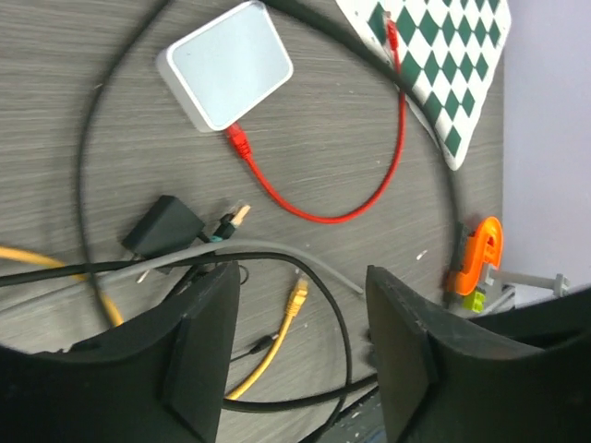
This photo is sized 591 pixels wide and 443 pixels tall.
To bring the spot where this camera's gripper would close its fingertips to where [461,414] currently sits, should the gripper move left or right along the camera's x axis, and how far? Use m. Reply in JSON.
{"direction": "right", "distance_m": 0.023}

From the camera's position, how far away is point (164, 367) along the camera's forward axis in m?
0.07

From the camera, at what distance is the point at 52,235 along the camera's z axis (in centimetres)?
26.7

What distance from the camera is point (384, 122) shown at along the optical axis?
1.593ft

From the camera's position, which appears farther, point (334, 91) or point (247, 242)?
point (334, 91)

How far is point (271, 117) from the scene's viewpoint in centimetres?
37.6

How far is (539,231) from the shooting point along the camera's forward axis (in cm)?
73.8

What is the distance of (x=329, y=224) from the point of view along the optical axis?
437mm

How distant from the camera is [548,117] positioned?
2.261 ft

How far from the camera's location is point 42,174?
0.26m

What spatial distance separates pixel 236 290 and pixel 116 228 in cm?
18.1

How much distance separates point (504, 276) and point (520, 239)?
0.19 meters

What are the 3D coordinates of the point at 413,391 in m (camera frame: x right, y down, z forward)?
(0.025, 0.037, 0.084)

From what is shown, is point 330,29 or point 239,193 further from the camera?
point 330,29

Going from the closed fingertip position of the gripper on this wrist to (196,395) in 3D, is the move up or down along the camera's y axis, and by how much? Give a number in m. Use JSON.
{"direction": "down", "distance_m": 0.023}

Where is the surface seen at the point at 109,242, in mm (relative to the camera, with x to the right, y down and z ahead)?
(-134, 15, 291)

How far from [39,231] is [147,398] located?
0.795ft

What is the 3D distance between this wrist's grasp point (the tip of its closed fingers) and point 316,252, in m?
0.28

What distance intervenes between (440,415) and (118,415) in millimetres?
52

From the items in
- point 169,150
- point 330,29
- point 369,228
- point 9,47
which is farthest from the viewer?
point 369,228

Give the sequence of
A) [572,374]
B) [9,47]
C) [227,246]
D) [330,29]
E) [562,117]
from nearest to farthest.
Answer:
[572,374]
[9,47]
[227,246]
[330,29]
[562,117]

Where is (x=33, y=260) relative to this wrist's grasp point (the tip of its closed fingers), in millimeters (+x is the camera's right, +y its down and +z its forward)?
(-165, 6, 103)

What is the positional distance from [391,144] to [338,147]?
0.10m

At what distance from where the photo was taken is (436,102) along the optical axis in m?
0.56

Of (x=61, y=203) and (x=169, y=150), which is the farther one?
(x=169, y=150)

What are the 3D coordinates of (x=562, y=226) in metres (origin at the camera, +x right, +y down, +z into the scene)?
(0.488, 0.009, 0.707)

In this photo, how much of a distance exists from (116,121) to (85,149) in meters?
0.03
